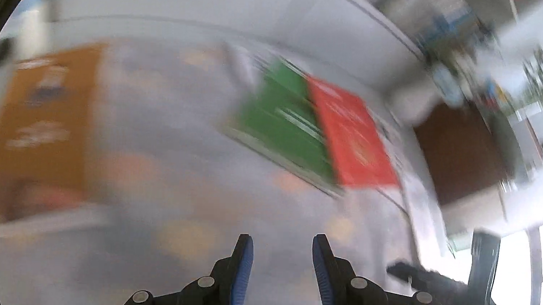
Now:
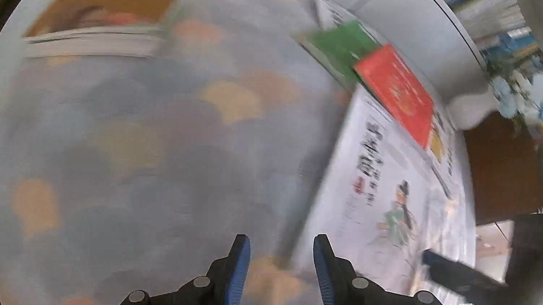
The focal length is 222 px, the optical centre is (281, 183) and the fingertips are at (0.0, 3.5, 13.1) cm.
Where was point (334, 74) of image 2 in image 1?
[277, 160]
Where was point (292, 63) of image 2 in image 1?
[232, 169]
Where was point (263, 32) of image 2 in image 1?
[193, 141]
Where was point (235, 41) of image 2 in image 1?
[165, 168]
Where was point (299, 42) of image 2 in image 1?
[232, 137]
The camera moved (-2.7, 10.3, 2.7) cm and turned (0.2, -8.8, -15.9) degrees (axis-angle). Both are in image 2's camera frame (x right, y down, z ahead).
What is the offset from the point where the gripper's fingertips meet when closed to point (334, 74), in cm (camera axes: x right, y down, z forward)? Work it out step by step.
In image 1: (277, 160)
Lens distortion: too large to triangulate
Depth ≈ 23.7 cm
Right of the camera ≈ 6.4 cm
Down from the camera ≈ -13.0 cm
Offset = (right, down, depth) - fingertips = (6.4, -13.0, 23.7) - (0.0, 3.5, 13.1) = (6.4, -16.5, 10.6) cm
Between the fingers? no
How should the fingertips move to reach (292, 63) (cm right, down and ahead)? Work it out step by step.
In image 1: (232, 169)
Lens distortion: too large to triangulate
Depth ≈ 21.0 cm
Right of the camera ≈ 1.2 cm
Down from the camera ≈ -12.7 cm
Offset = (right, down, depth) - fingertips = (1.2, -12.7, 21.0) - (0.0, 3.5, 13.1) = (1.2, -16.2, 7.9) cm
Between the fingers? no
